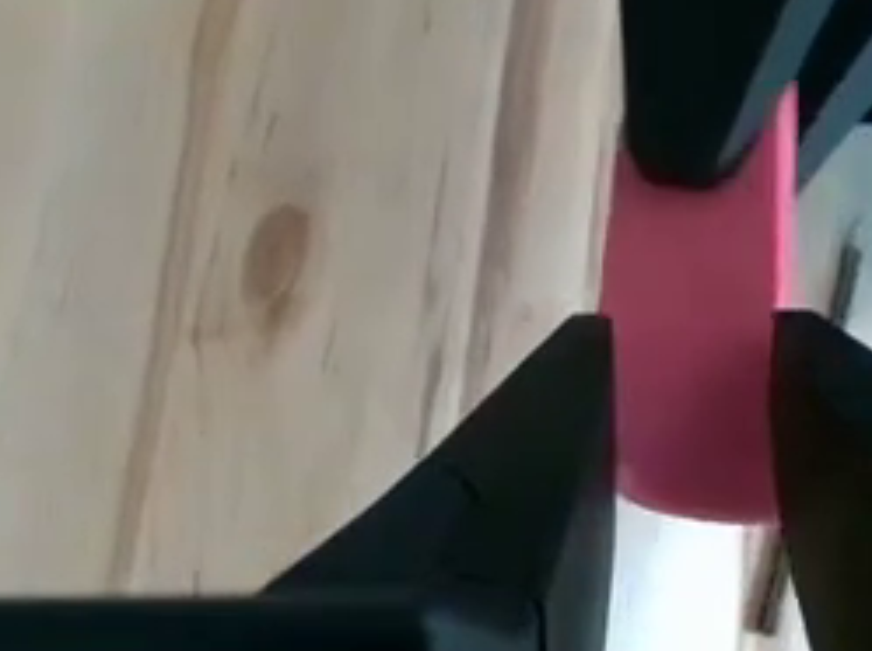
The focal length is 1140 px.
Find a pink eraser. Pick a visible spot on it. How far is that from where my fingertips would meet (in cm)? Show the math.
Where the fingertips would meet: at (705, 360), depth ≈ 10.9 cm
Pink eraser: at (695, 239), depth ≈ 11.3 cm
Ahead = object depth - fingertip depth = 11.3 - 10.9 = 0.4 cm
Right of the fingertips ≈ -0.1 cm
Down from the fingertips ≈ -1.1 cm
Distance = sqrt(ahead^2 + right^2 + down^2) = sqrt(0.4^2 + (-0.1)^2 + (-1.1)^2) = 1.2 cm
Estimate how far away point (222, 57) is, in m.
0.291
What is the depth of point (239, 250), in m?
0.288
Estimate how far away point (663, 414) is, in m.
0.108
